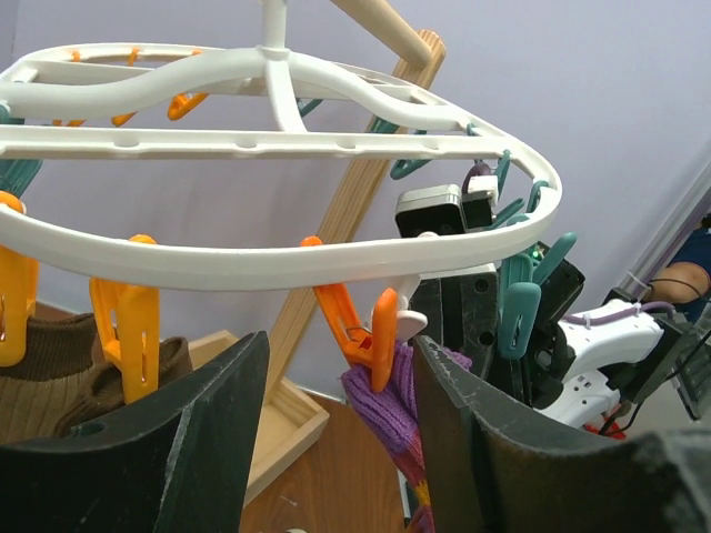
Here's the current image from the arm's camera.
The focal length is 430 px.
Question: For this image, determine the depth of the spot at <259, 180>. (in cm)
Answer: ~69.1 cm

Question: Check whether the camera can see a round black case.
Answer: No

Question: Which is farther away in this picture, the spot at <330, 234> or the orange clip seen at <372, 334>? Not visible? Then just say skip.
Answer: The spot at <330, 234>

